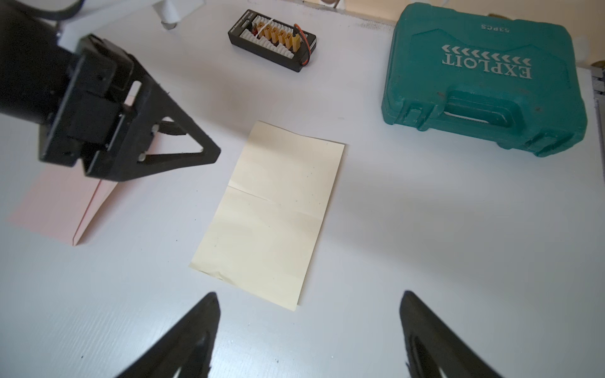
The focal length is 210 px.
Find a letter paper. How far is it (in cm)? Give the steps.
Pixel: (274, 213)
Edges: (226, 189), (320, 228)
Span in pixels = sqrt((320 - 226)**2 + (228 - 189)**2) = 102 px
True span ~ 14.1 cm
Distance from the camera = focal length * true span / span in pixels = 210 * 14.1 / 102 = 29.0 cm
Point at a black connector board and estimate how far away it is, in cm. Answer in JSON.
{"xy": [271, 40], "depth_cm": 37.2}
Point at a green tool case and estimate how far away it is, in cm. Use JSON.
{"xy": [484, 82], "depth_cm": 27.5}
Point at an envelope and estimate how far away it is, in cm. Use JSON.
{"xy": [55, 207], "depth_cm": 29.4}
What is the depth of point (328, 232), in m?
0.277
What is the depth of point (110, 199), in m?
0.297
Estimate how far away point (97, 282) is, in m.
0.263
